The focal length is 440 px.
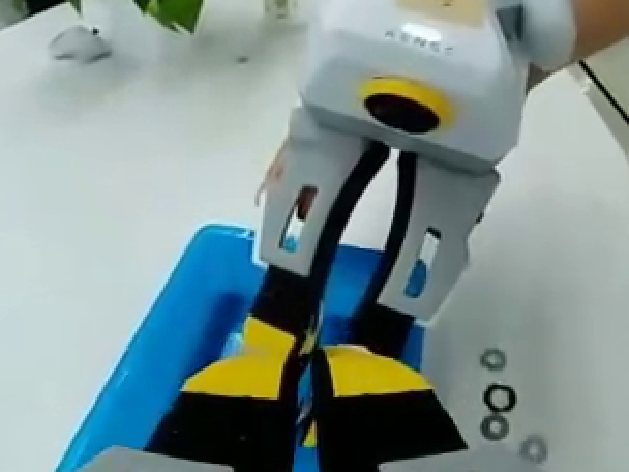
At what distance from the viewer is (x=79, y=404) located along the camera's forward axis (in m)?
0.200

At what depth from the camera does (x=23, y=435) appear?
17.9 centimetres

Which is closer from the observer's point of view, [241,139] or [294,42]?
[241,139]

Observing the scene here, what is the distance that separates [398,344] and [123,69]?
0.550 meters

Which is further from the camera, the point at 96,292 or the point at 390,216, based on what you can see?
the point at 390,216

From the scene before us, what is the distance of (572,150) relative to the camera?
39.2 centimetres

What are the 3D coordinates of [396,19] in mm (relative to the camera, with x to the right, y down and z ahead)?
(22, -54, 100)

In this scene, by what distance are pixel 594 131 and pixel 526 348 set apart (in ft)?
1.082

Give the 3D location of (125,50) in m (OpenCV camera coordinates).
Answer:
(-0.301, -0.282, 0.593)

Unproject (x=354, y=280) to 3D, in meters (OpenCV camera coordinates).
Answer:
(0.022, 0.024, 0.233)

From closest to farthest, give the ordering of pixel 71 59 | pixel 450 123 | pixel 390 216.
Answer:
pixel 450 123 → pixel 390 216 → pixel 71 59

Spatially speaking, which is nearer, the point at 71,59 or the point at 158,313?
the point at 158,313

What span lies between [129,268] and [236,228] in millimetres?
97

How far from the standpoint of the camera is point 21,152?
37.6 centimetres

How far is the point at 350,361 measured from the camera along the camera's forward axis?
0.110 meters

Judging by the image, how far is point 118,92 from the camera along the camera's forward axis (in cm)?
48.1

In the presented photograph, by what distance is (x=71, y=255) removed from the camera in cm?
28.1

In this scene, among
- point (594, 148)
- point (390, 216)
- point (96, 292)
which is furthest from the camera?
point (594, 148)

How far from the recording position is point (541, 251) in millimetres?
292

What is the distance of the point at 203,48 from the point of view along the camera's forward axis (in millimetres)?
590

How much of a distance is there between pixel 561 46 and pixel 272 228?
0.124 metres

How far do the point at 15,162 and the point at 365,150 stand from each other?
1.244 ft

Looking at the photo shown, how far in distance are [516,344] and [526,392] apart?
33 millimetres
